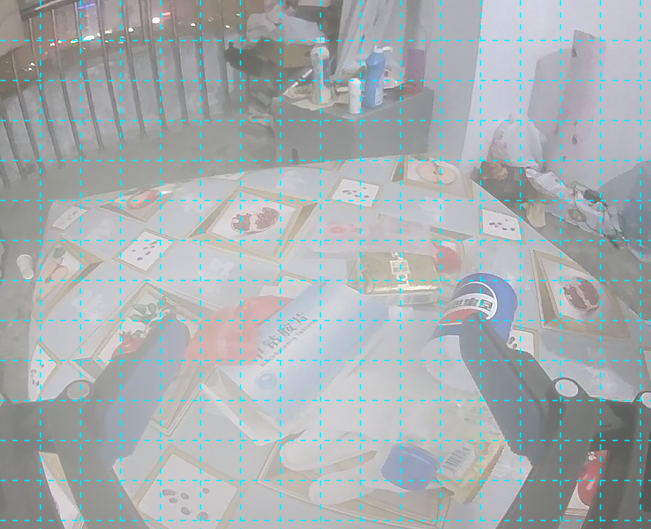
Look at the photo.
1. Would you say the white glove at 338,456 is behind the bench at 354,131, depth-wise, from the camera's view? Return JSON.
{"answer": false}
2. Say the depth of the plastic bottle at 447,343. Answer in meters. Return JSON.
{"answer_m": 0.222}
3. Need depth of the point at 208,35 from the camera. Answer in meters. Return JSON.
{"answer_m": 1.718}
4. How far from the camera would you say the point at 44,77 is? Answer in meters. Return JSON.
{"answer_m": 1.286}
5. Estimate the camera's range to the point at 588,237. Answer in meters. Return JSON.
{"answer_m": 1.136}
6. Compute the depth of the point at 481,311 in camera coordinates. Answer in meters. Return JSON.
{"answer_m": 0.232}
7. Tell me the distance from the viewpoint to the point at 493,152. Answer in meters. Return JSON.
{"answer_m": 1.408}
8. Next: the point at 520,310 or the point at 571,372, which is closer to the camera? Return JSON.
{"answer": "point at 571,372"}
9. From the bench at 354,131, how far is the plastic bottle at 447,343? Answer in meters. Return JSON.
{"answer_m": 0.829}
